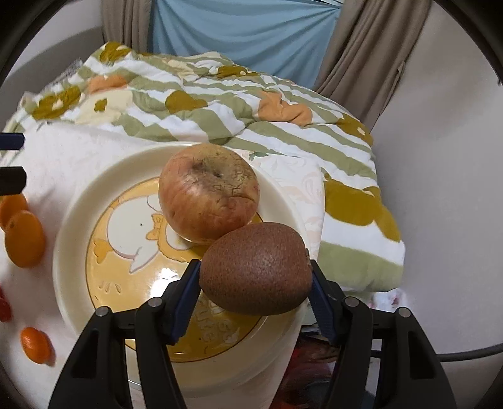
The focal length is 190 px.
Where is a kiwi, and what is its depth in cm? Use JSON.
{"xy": [255, 270], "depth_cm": 8.9}
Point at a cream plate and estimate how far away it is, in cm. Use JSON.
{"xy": [118, 252], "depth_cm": 12.9}
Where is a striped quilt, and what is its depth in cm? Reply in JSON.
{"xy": [159, 97], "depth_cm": 52.1}
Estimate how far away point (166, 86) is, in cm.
56.7
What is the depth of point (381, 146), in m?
0.796
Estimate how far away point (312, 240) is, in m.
0.165
